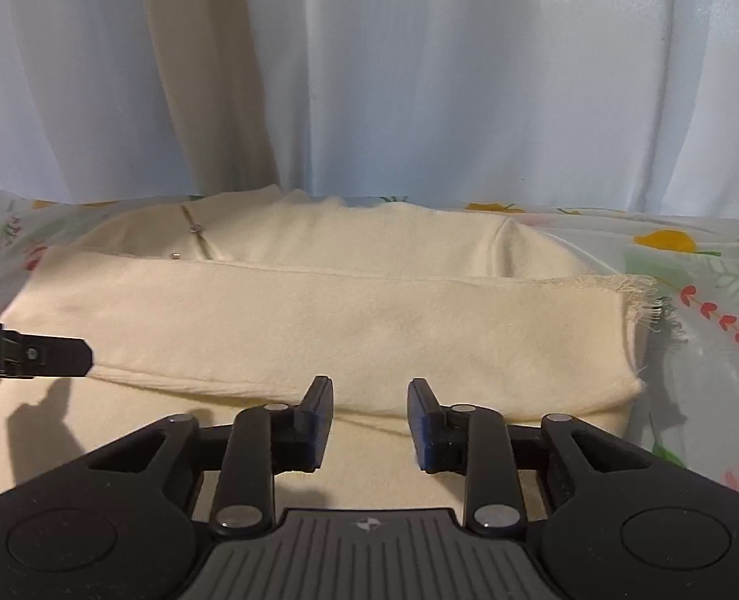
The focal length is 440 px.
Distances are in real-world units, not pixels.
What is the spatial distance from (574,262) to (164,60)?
0.39 metres

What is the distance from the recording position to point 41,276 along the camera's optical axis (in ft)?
0.96

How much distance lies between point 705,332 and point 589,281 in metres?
0.09

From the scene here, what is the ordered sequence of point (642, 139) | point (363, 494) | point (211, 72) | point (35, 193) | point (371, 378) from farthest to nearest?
1. point (35, 193)
2. point (211, 72)
3. point (642, 139)
4. point (371, 378)
5. point (363, 494)

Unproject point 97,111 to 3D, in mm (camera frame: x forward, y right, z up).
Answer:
(391, -306, 209)

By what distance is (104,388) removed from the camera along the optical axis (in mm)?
224

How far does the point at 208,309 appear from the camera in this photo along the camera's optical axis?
0.843 ft

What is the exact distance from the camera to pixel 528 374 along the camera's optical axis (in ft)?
0.63

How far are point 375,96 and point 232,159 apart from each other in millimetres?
163

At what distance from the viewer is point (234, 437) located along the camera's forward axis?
82 mm

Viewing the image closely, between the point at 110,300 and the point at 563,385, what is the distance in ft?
0.93

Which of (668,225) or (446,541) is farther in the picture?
(668,225)

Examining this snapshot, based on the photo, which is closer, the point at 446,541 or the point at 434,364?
the point at 446,541

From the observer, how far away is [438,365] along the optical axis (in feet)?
0.68

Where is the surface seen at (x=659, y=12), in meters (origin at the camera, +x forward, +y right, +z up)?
(0.237, 0.235, 0.229)

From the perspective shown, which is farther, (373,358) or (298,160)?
(298,160)

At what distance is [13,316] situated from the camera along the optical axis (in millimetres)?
249

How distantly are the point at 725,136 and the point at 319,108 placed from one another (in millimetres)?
381

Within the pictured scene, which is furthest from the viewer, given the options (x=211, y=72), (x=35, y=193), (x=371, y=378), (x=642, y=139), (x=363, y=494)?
(x=35, y=193)

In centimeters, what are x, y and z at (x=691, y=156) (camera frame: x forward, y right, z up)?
(31.1, 30.0, 13.0)

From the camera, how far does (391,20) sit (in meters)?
0.30

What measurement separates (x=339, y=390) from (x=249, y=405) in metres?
0.05

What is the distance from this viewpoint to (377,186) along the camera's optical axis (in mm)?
417
